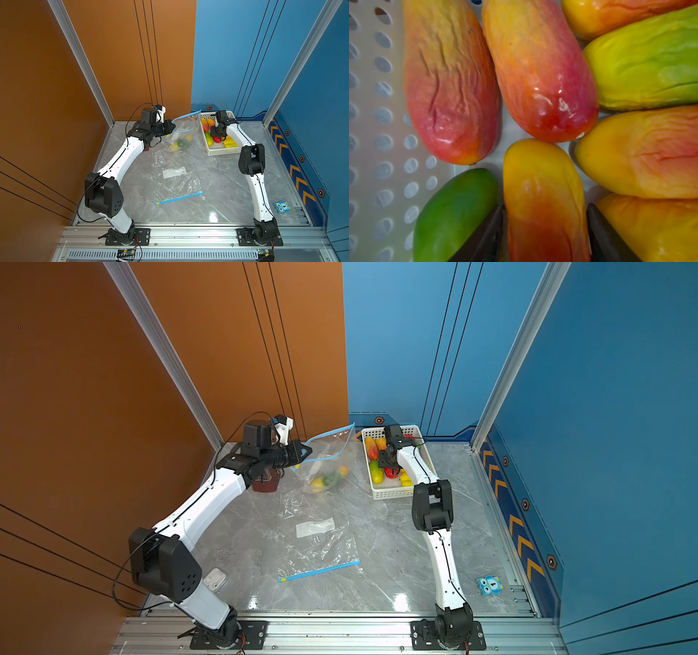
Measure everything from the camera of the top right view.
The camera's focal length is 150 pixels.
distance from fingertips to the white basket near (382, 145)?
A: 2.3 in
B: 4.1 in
B
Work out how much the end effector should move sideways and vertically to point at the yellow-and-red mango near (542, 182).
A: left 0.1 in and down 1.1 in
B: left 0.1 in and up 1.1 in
B
